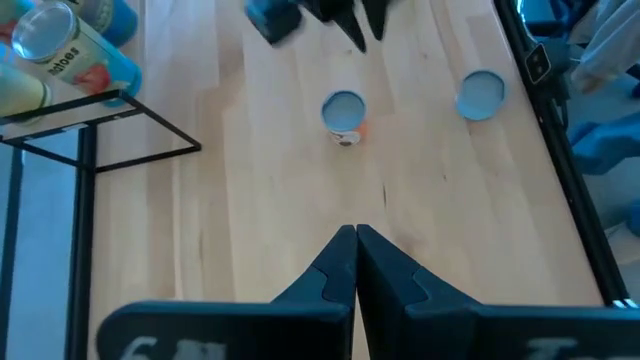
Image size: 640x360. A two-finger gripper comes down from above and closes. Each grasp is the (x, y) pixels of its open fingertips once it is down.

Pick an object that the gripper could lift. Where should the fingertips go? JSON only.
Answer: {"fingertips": [[318, 127], [374, 113]]}

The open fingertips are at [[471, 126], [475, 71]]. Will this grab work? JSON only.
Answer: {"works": true}

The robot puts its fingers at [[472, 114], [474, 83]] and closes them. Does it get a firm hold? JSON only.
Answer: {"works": false, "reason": "too_narrow"}

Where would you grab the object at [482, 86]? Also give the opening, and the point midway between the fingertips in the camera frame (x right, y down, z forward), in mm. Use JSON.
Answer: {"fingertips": [[451, 87], [506, 111]], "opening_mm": 83, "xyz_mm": [228, -123, 472]}

